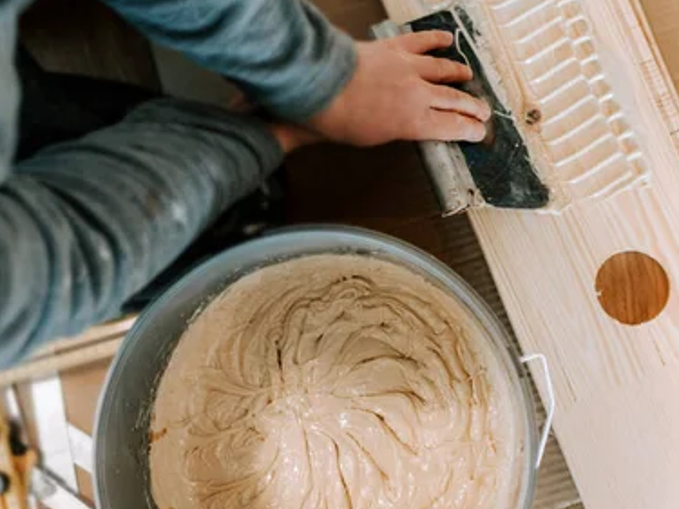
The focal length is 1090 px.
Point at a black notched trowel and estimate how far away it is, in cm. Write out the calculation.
Pixel: (487, 156)
Endpoints: (435, 13), (502, 207)
Apparent size = √((502 − 435)² + (207 − 13)²) = 205 px
Real size ≈ 16.5 cm
Depth = focal length × real size / apparent size = 1090 × 16.5 / 205 = 87.7 cm
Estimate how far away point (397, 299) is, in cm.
89.4
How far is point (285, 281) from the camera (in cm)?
88.4
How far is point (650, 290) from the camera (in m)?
0.903
